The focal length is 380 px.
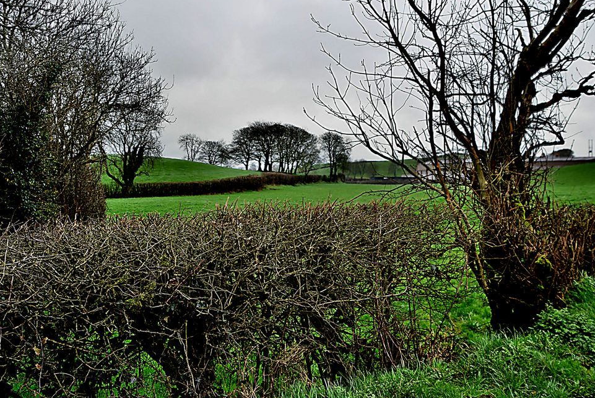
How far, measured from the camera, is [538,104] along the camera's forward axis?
209 inches

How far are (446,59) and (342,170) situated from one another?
2702 centimetres

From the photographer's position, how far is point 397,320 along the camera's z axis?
147 inches

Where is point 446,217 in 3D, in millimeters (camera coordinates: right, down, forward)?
(1911, 237, 4808)

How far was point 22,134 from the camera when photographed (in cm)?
751

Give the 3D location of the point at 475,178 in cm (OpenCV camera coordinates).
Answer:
(257, -30, 543)

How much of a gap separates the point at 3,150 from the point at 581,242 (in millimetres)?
9748

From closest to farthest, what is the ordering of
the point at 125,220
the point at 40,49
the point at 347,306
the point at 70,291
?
the point at 70,291 < the point at 347,306 < the point at 125,220 < the point at 40,49

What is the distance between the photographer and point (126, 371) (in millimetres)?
2688

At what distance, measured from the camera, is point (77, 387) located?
9.27 feet

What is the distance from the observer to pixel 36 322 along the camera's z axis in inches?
100

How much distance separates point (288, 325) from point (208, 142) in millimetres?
45775

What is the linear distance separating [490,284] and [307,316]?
125 inches

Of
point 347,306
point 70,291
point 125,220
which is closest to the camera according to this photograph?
point 70,291

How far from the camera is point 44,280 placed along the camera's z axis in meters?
2.74

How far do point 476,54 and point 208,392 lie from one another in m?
5.79

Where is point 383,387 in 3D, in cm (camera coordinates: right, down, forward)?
(67, 148, 296)

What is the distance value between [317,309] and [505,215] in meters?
3.17

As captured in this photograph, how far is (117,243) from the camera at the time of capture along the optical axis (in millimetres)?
3216

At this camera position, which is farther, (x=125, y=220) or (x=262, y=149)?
(x=262, y=149)

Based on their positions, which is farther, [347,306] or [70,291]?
[347,306]

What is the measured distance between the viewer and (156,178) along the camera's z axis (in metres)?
29.1

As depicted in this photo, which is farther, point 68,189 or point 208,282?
point 68,189
